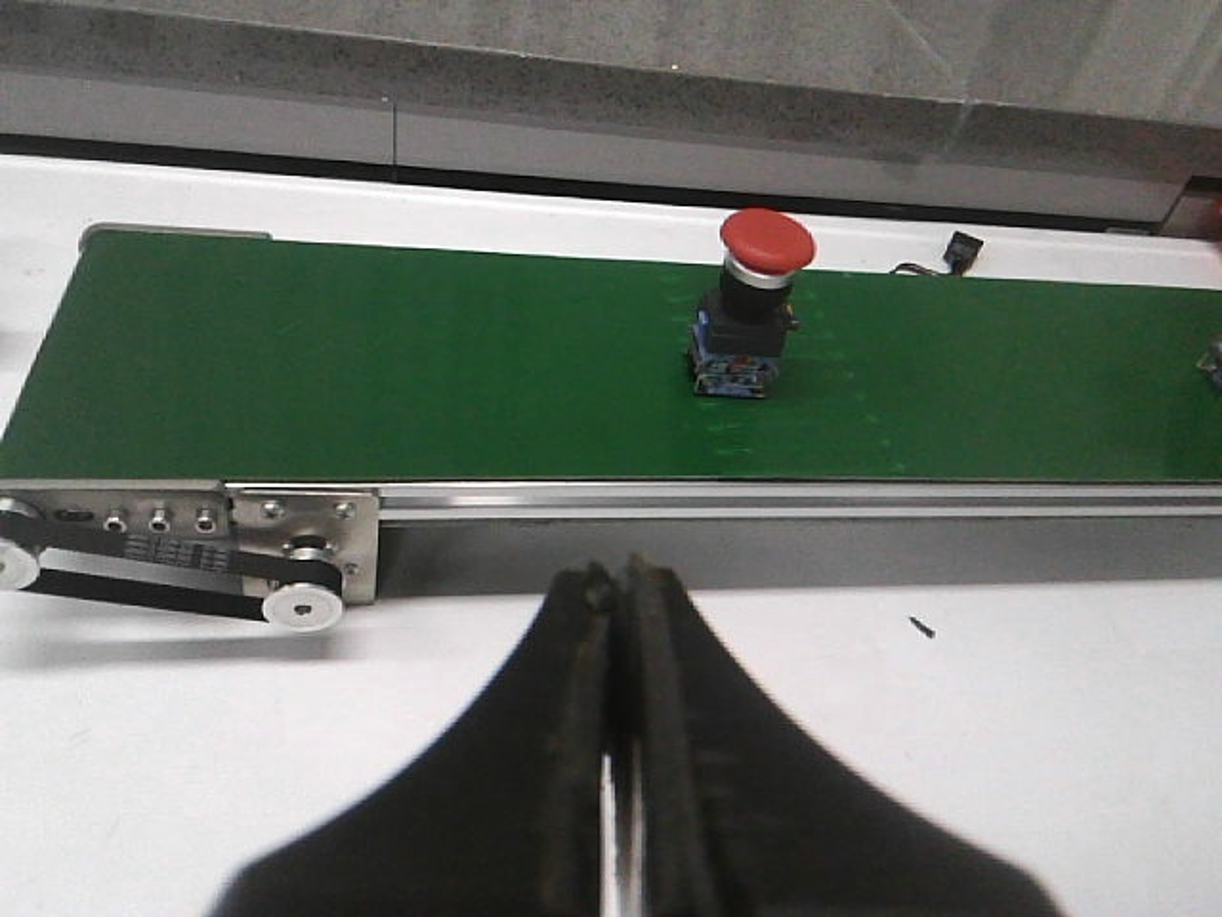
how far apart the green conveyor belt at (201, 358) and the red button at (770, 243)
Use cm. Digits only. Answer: 22.7
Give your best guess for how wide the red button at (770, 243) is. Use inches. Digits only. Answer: 1.4
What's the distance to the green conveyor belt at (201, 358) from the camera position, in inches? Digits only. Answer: 14.6
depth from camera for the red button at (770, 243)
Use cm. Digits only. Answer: 36.0
